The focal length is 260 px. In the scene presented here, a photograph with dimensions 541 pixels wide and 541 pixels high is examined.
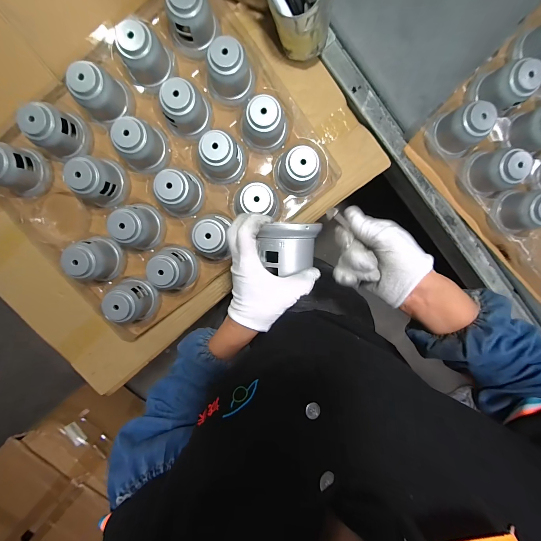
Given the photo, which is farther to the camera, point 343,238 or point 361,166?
point 361,166

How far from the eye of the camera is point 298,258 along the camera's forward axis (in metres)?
0.322

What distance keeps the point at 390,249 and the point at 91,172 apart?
1.586 ft

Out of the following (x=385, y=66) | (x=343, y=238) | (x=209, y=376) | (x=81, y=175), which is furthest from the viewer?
(x=385, y=66)

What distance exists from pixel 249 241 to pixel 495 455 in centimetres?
26.0

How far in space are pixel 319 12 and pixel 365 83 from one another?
15.3 centimetres

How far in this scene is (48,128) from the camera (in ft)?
1.440

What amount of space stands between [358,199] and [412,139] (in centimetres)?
20.0

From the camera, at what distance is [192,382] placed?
1.053ft

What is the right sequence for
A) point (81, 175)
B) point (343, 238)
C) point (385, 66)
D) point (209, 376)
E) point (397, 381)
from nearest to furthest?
point (397, 381), point (343, 238), point (209, 376), point (81, 175), point (385, 66)

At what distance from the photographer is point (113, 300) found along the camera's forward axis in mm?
477

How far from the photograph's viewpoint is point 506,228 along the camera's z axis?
520 millimetres

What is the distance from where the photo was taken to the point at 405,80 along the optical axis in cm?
51.3

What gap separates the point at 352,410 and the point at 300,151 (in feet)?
1.324

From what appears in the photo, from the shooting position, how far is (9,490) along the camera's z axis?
2.761 feet

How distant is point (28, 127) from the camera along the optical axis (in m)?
0.433

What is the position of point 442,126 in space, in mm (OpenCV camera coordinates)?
(335, -281, 513)

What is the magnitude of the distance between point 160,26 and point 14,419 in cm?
212.7

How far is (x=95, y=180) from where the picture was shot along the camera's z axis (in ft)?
1.483

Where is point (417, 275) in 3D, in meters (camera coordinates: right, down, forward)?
(0.147, 0.005, 0.263)

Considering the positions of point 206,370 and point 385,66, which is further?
point 385,66

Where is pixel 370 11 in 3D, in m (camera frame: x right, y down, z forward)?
(0.191, -0.495, 0.501)

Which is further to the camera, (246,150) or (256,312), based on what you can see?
(246,150)
